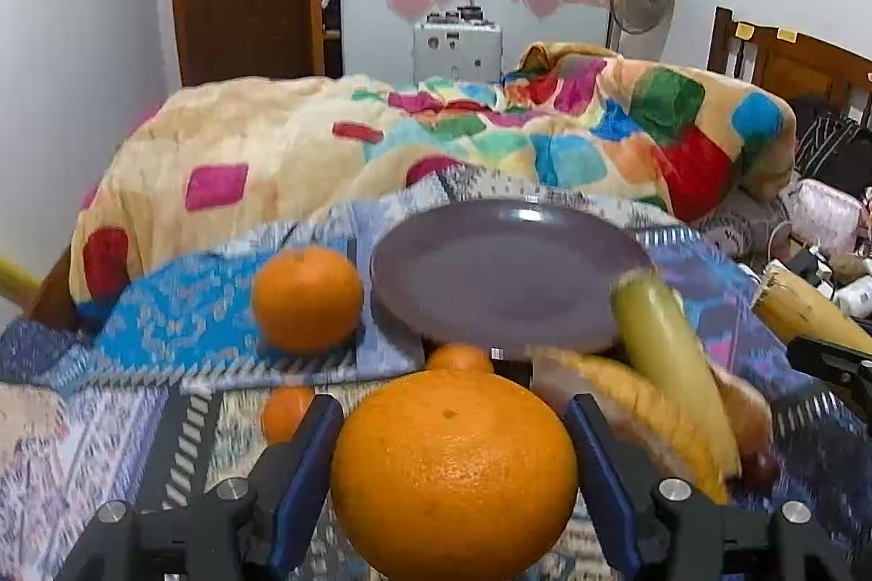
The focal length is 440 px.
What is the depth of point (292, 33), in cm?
211.3
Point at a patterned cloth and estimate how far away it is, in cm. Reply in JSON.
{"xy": [197, 316], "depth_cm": 27.4}
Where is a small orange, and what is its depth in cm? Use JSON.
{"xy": [286, 413], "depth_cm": 18.2}
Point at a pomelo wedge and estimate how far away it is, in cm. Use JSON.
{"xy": [633, 409], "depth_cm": 14.7}
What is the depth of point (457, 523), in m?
0.08
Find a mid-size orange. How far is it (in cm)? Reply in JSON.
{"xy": [308, 298], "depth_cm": 22.6}
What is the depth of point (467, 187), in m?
0.48
